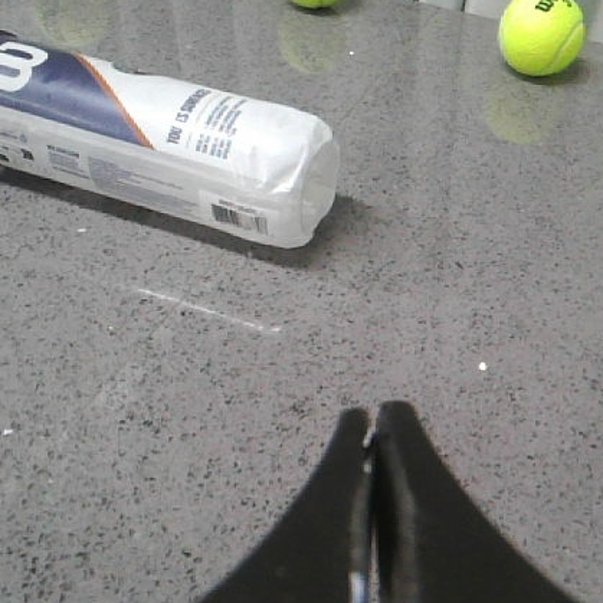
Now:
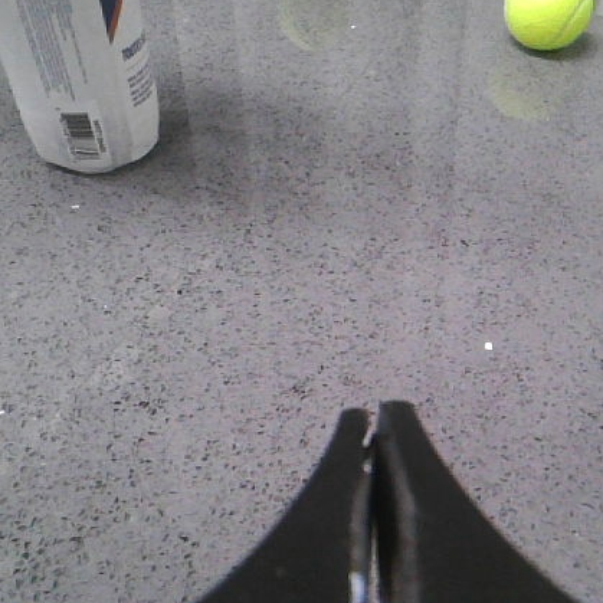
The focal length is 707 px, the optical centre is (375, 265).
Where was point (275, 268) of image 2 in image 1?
[275, 290]
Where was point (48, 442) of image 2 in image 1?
[55, 460]
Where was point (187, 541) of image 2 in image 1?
[190, 557]
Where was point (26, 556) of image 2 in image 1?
[34, 571]
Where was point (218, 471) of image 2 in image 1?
[219, 488]
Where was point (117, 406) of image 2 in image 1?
[122, 425]
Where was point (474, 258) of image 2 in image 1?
[468, 280]
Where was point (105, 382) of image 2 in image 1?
[111, 401]
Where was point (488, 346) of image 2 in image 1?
[482, 366]
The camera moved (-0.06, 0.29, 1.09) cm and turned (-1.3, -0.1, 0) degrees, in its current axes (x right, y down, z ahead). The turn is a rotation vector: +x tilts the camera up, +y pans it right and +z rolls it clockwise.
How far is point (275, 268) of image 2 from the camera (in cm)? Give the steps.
In image 1: (275, 290)
Lens distortion: small
Without the rotation = (275, 290) rotated by (1.3, 0.1, 0) degrees = (276, 274)
Disparity in y = 274 − 268 = 6 px, too small to triangulate
Estimated depth ≈ 36.0 cm
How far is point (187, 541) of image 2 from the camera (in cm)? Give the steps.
In image 1: (190, 557)
Lens distortion: small
Without the rotation = (190, 557) rotated by (1.3, 0.1, 0) degrees = (193, 538)
Disparity in x = 193 − 187 = 6 px, too small to triangulate
Estimated depth ≈ 25.3 cm
